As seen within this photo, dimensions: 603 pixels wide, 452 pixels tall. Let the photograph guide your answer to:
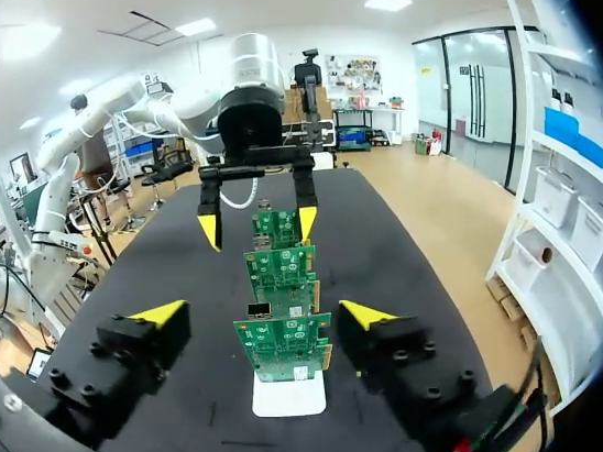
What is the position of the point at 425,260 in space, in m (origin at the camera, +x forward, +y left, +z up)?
(0.384, -0.231, -0.063)

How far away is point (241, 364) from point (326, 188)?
545 mm

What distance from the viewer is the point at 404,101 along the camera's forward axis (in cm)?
376.2

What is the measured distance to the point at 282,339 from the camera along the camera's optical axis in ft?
0.499

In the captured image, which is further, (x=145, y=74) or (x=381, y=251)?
(x=145, y=74)

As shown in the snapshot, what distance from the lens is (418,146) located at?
3457 mm

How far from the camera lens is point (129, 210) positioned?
2327mm

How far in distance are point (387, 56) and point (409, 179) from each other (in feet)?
8.923

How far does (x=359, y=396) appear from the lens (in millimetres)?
202

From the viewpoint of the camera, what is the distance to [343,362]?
0.244 metres

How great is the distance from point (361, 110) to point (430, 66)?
178.4cm

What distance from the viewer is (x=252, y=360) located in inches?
6.60

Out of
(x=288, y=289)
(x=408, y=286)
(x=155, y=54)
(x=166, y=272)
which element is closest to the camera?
(x=288, y=289)

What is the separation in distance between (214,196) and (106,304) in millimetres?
341

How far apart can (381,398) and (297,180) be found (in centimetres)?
26.7

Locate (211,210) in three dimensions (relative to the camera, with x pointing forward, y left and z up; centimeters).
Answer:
(23.7, 9.6, 1.7)

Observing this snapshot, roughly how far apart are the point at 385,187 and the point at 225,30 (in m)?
3.773

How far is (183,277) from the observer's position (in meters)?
0.390

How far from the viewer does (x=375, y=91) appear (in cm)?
365.5

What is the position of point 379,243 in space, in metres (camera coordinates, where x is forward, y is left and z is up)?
(0.440, -0.153, -0.035)

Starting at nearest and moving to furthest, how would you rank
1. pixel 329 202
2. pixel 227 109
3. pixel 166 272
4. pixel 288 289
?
pixel 227 109
pixel 288 289
pixel 166 272
pixel 329 202

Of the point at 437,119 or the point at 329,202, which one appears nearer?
the point at 329,202

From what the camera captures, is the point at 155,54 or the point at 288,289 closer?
the point at 288,289
